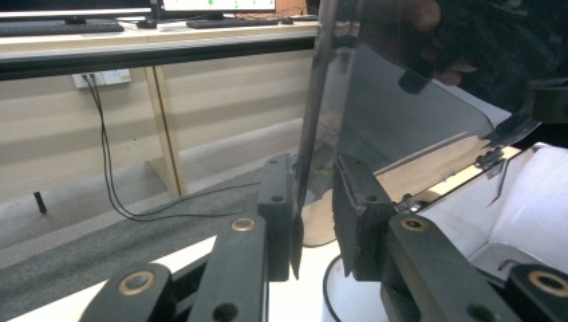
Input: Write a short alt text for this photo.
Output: A dark two-fingered gripper reaches toward a smoky see-through panel, with desks in the background.
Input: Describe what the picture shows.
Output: A robot gripper's two jaws are at a tinted transparent panel above a white container, with wooden desks, cables and a grey floor behind.
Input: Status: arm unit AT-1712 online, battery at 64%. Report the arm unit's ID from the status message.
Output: AT-1712
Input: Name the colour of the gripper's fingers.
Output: Dark grey or black
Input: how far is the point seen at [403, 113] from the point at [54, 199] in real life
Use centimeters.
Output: Straight line: 169 cm.
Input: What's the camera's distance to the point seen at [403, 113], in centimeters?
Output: Around 15 cm.
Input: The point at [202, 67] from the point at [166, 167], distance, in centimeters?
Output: My estimate is 47 cm.
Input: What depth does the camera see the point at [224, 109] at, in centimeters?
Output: 136 cm from the camera.
